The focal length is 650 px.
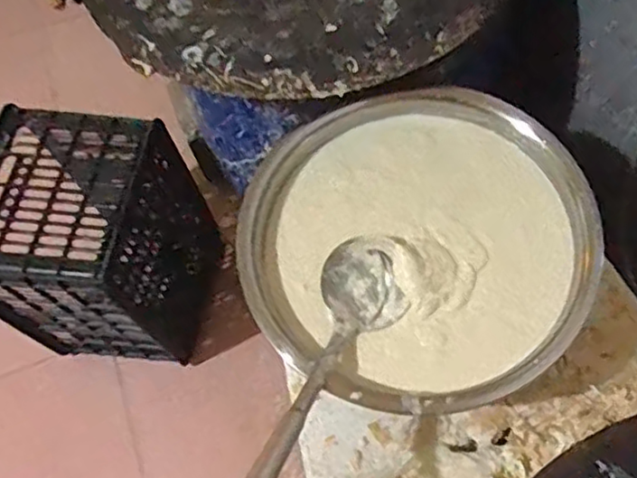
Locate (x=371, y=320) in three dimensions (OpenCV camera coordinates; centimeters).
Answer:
(6.5, 9.7, 77.7)

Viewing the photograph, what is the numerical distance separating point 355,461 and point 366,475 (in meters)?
0.02

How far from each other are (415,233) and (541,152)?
7.56 inches

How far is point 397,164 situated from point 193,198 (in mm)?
672

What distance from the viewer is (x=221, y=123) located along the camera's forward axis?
1101 mm

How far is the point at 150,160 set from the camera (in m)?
1.24

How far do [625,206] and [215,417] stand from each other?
0.96m

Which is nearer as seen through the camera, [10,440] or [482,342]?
[482,342]

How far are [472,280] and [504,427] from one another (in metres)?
0.19

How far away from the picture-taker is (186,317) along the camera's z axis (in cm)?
177.7

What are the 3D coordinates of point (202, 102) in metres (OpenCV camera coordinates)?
(-0.185, -0.223, 1.082)

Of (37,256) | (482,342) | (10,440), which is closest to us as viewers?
(482,342)

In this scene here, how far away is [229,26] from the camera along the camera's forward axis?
83.8cm

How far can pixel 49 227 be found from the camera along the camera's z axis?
1133mm

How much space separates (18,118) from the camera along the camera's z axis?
1.23 meters

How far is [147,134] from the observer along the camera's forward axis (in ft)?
3.96

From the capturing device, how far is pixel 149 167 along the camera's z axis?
4.075ft

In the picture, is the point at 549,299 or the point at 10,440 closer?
the point at 549,299

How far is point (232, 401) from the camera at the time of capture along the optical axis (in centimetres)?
148.9

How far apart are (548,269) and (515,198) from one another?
10.1cm

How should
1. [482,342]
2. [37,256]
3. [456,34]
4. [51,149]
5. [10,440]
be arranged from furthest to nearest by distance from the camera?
[10,440] → [51,149] → [37,256] → [456,34] → [482,342]

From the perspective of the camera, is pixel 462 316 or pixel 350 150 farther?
pixel 350 150

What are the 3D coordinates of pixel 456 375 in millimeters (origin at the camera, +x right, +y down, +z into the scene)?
(153, 150, 709)
